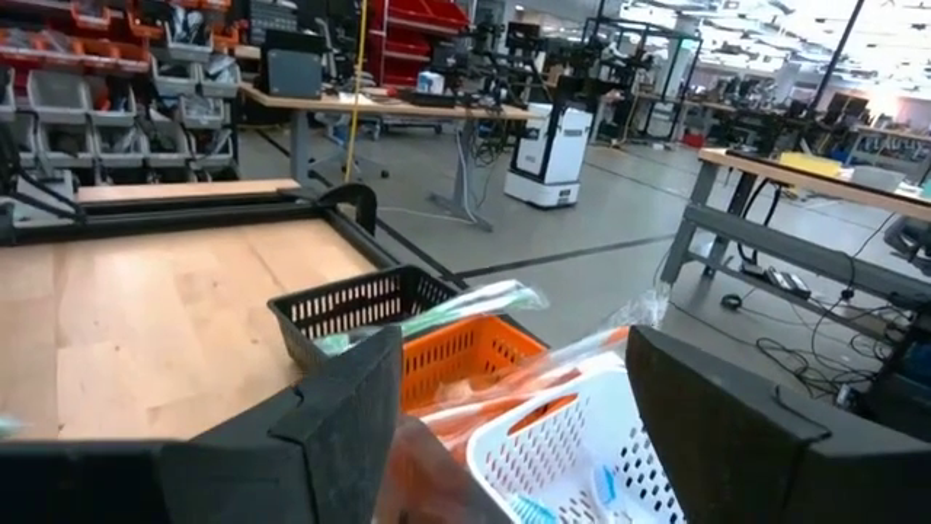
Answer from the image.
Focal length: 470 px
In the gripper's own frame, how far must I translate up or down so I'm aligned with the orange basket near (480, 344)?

0.150 metres down.

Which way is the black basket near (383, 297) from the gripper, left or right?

Left.

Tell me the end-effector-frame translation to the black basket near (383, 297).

0.093 metres left; 0.134 metres down; 0.319 metres forward.

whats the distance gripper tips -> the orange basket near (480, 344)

0.299 metres.

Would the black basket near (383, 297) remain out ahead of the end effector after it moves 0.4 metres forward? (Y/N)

N.

